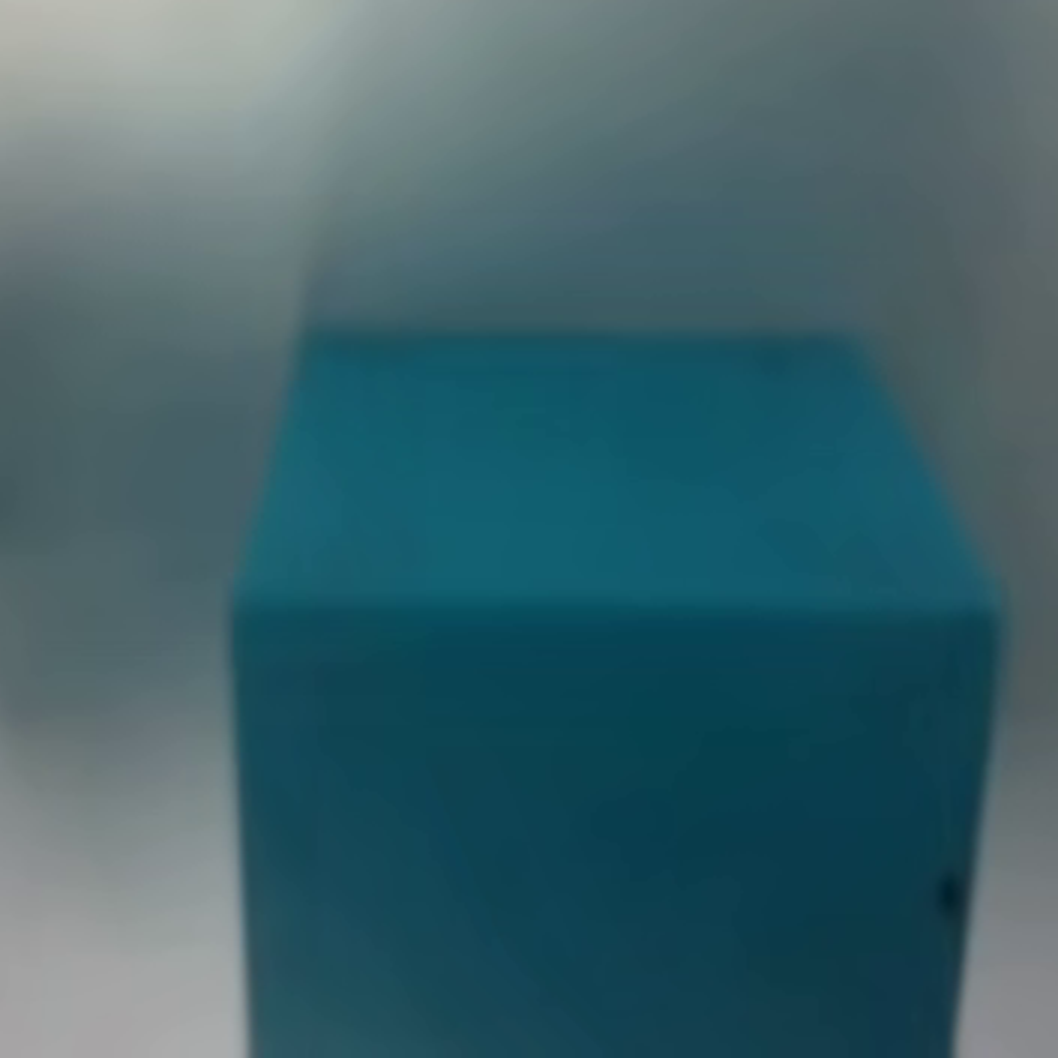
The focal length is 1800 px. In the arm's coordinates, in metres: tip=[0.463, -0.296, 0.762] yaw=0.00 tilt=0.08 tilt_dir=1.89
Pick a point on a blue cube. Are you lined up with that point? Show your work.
Blue cube: pixel (606, 669)
Spot straight below the gripper: (489, 813)
Offset right in the picture ~ 0.006 m
Offset up in the picture ~ 0.021 m
Picture right, in the arm's axes = (cos(yaw), sin(yaw)) = (cos(0.00), sin(0.00)) = (1.000, 0.000)
Picture up, in the arm's axes = (-sin(yaw), cos(yaw)) = (0.000, 1.000)
Move = offset right * picture right + offset up * picture up = 0.006 * (1.000, 0.000) + 0.021 * (0.000, 1.000) = (0.006, 0.021) m
New position = tip + move = (0.463, -0.296) + (0.006, 0.021) = (0.469, -0.275) m
Distance to move = sqrt(0.006**2 + 0.021**2) = 0.022 m
Lined up (within 0.02 m)? 0.022 >= 0.02, so no
